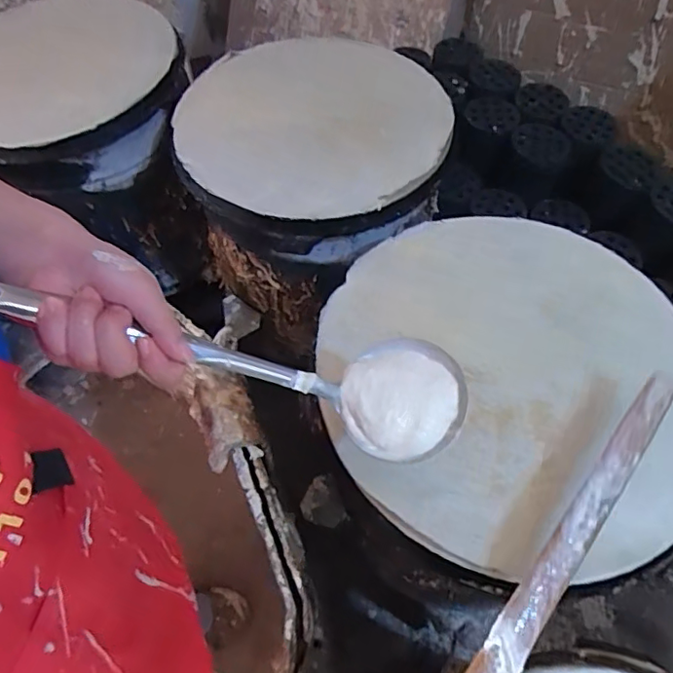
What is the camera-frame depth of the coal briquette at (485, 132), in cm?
103.6
